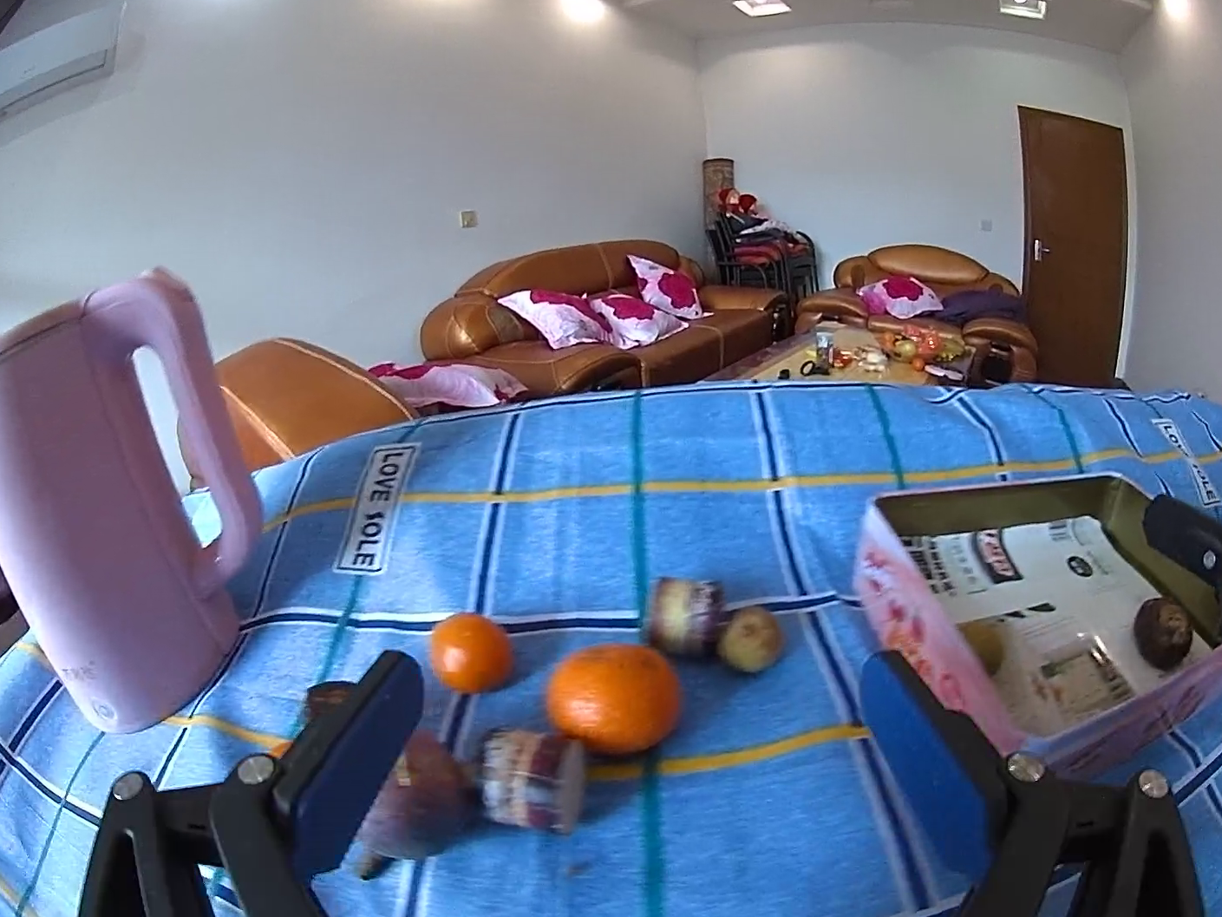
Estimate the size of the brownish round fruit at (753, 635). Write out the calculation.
Real size ≈ 2.8 cm
Edges: (731, 668), (770, 612)
Size in pixels = √((770 − 731)² + (668 − 612)²) = 68 px
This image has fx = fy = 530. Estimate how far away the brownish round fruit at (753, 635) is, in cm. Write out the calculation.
Distance from the camera = focal length × real size / size in pixels = 530 × 2.8 / 68 = 21.8 cm
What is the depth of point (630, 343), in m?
2.314
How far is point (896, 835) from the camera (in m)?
0.130
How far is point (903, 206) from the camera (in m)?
3.185
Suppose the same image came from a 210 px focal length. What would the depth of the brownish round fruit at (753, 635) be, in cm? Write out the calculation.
Distance from the camera = focal length × real size / size in pixels = 210 × 2.8 / 68 = 8.6 cm
